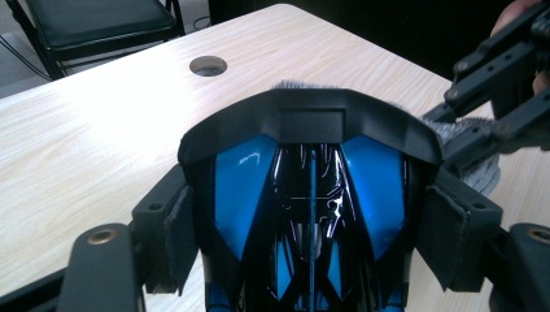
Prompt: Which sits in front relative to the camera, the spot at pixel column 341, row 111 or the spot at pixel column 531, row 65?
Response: spot at pixel column 341, row 111

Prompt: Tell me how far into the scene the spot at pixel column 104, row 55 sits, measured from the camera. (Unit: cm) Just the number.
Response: 92.0

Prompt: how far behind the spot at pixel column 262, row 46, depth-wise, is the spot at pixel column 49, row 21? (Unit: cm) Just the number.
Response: 40.9

